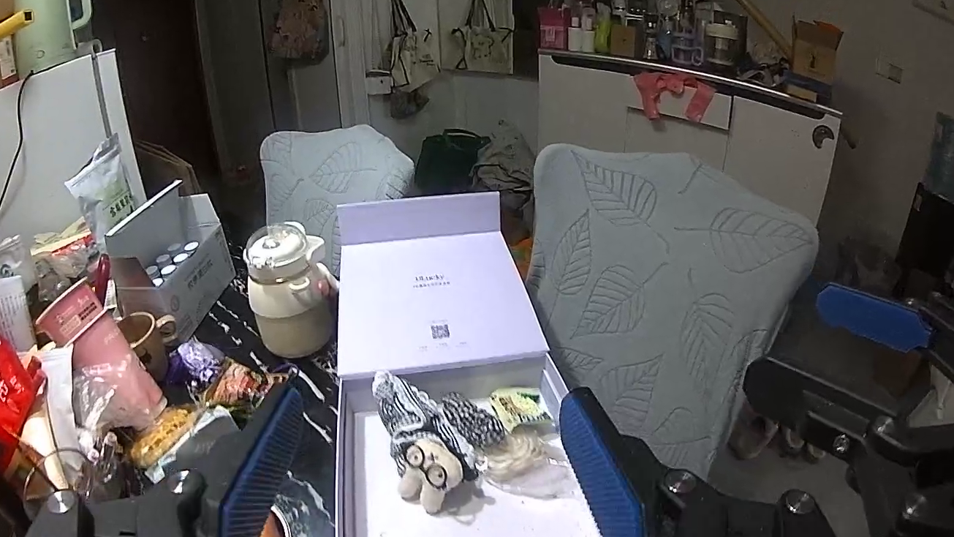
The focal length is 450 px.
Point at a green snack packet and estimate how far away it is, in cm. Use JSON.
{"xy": [520, 407], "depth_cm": 45.0}
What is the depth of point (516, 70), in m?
2.385
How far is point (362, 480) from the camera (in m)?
0.398
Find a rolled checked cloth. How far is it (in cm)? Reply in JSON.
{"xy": [474, 421], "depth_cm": 40.1}
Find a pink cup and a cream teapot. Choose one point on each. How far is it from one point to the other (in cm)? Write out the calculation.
Pink cup: at (99, 349), depth ≈ 38.6 cm
Cream teapot: at (286, 296), depth ≈ 50.2 cm
Difference in the image plane ≈ 20.0 cm
Depth difference = 50.2 - 38.6 = 11.6 cm
Straight-line distance = sqrt(difference in the image plane^2 + depth difference^2) = sqrt(20.0^2 + 11.6^2) = 23.1 cm
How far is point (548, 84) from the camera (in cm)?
163.6
